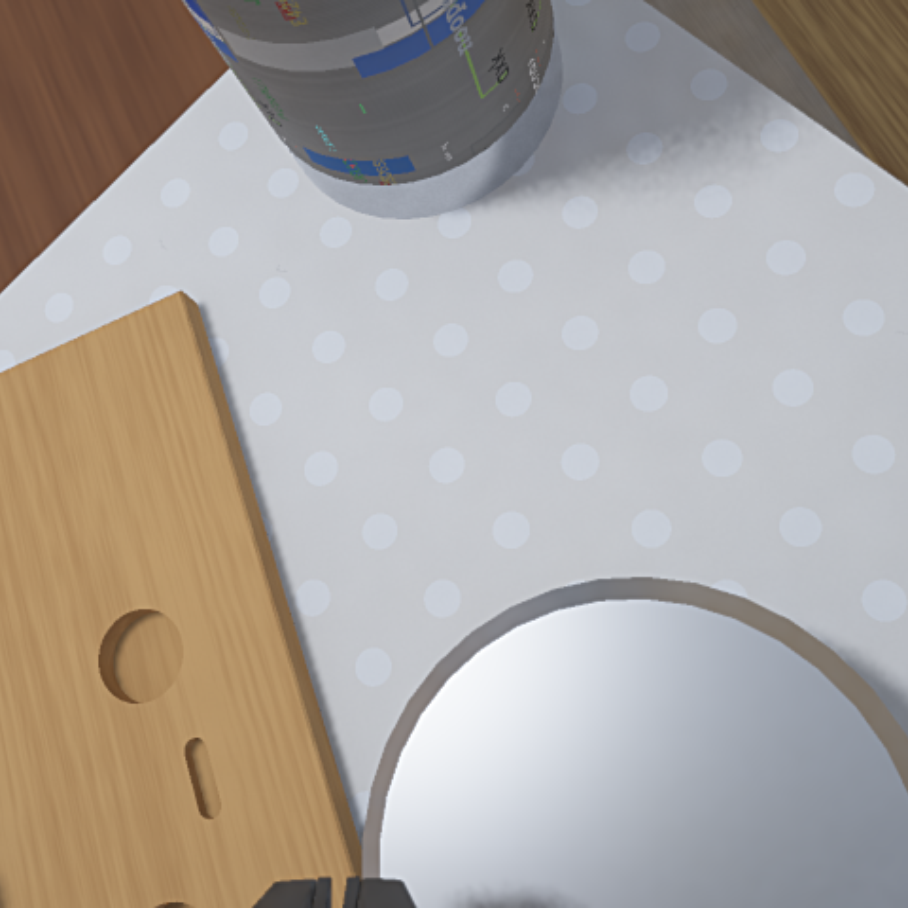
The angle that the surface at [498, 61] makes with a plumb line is 0 degrees.
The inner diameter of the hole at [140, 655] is 1.8 centimeters.
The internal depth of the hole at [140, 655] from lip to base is 0.6 centimeters.
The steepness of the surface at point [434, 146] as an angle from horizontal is 90 degrees.
